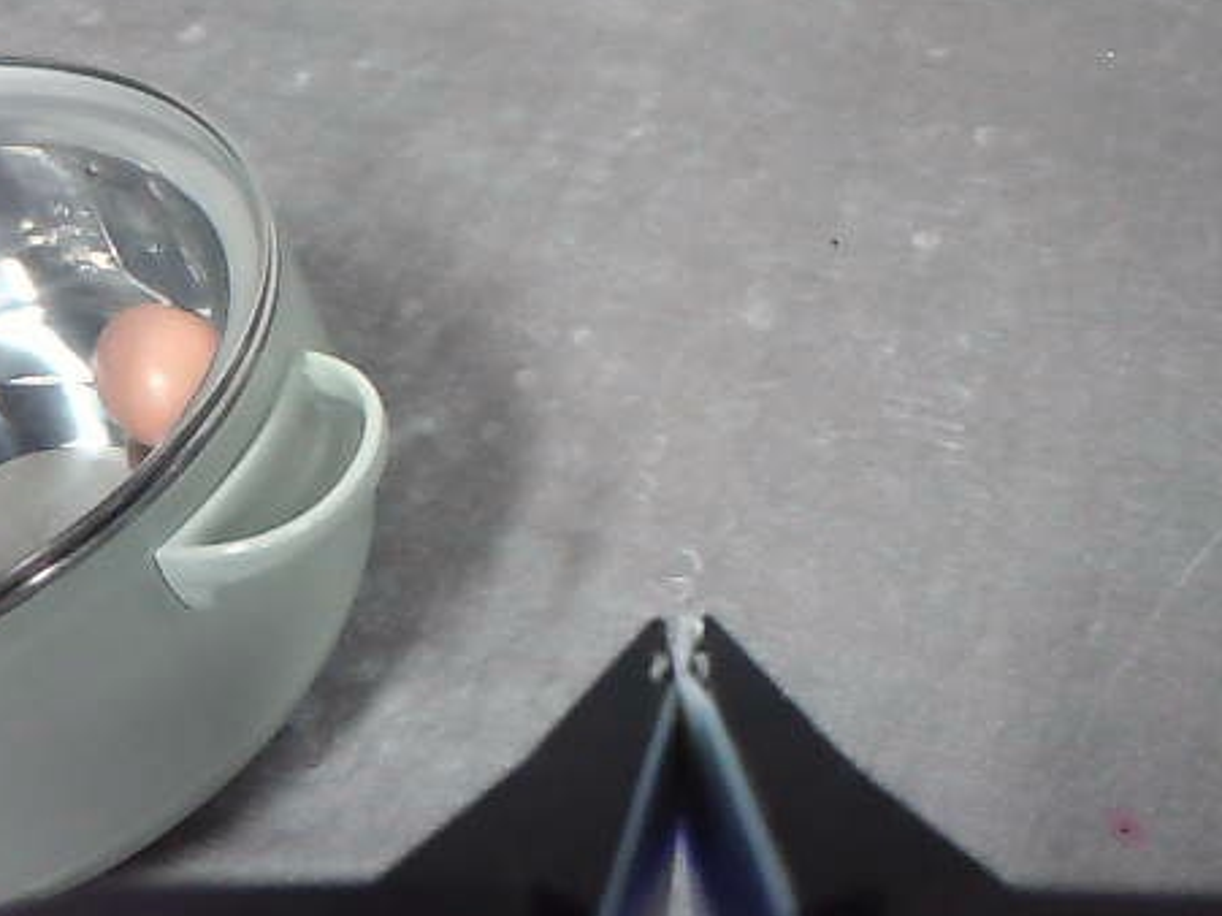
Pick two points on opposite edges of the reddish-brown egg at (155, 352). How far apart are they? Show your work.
True size ≈ 4.1 cm
Edges: (119, 425), (176, 311)
Size in pixels = √((176 - 119)² + (425 - 311)²) = 127 px
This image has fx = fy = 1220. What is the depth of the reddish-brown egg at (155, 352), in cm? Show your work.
Distance = focal length × true size / size in pixels = 1220 × 4.1 / 127 = 39.4 cm
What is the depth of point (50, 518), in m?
0.435
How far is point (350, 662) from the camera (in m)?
0.410
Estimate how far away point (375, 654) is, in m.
0.411
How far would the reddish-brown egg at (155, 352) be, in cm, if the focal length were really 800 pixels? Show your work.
Distance = focal length × true size / size in pixels = 800 × 4.1 / 127 = 25.8 cm
